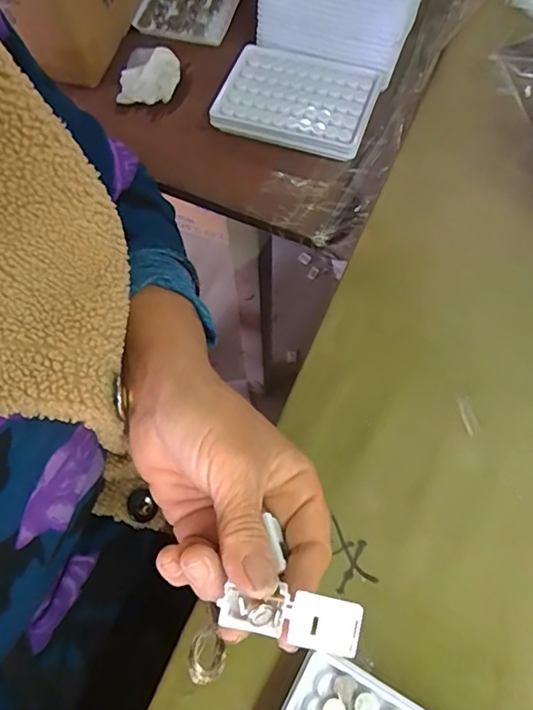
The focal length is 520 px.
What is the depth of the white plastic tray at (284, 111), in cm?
45.8
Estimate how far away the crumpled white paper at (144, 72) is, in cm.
46.8
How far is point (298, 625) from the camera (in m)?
0.20
